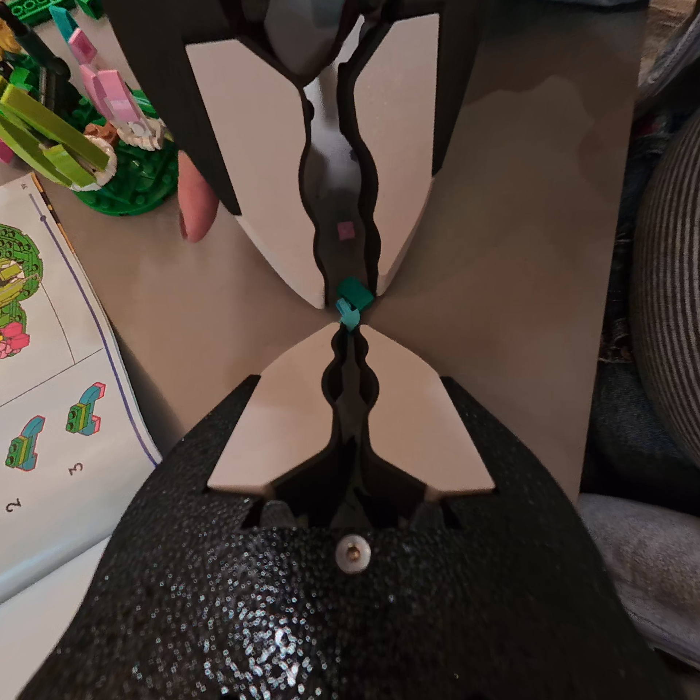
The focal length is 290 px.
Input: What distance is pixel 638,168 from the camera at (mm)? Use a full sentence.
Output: The z-distance from the camera to pixel 638,168 is 232 mm.
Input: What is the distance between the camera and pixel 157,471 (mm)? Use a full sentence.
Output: In this image, the depth of pixel 157,471 is roughly 66 mm.
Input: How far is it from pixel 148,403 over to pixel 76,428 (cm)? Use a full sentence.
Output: As the crow flies, pixel 148,403 to pixel 76,428 is 2.7 cm.
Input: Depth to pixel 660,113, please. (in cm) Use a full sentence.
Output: The estimated depth of pixel 660,113 from the camera is 22.9 cm.
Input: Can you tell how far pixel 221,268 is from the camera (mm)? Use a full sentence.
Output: The camera is separated from pixel 221,268 by 153 mm.
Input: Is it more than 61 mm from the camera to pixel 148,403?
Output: yes
